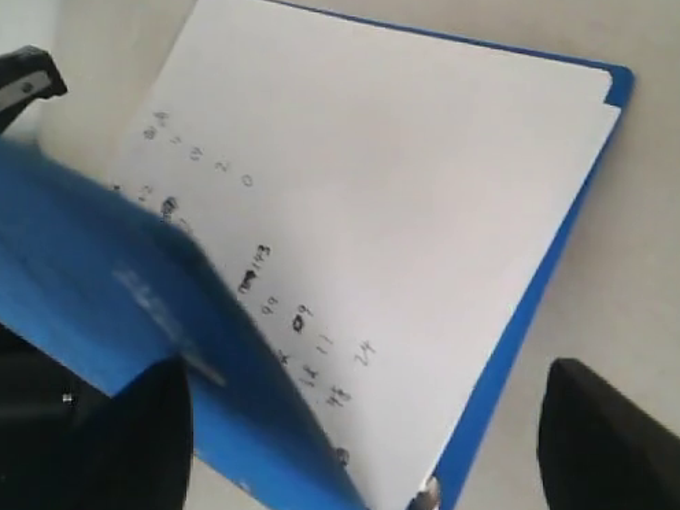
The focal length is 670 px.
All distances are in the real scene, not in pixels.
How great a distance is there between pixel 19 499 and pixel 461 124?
0.197 meters

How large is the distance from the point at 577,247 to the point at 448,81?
8.4cm

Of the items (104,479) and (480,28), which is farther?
(480,28)

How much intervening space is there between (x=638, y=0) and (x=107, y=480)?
0.621ft

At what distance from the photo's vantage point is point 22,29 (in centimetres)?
76.6

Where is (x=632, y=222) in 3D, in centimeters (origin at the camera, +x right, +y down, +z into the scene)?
(8.4, -0.9, 19.2)

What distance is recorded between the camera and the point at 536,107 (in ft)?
0.714

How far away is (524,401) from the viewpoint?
0.721ft

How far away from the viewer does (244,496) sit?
0.371 metres

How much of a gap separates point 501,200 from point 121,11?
0.528 meters

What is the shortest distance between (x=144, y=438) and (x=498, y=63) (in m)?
0.184

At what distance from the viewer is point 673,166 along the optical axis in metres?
0.183

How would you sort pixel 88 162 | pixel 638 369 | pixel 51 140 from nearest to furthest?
pixel 638 369, pixel 88 162, pixel 51 140

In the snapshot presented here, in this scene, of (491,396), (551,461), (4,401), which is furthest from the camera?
(4,401)

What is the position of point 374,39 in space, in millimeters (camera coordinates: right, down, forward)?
(15, -95, 295)

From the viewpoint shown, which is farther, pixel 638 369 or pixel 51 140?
pixel 51 140

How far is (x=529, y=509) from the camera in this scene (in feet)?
0.708

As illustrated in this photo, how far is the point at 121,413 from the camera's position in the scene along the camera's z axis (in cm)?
9.8

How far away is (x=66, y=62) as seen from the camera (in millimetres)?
796

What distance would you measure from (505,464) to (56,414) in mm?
427

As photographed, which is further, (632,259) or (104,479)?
(632,259)

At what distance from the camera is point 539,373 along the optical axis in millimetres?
216

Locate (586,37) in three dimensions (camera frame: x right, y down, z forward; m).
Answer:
(0.078, -0.068, 0.209)
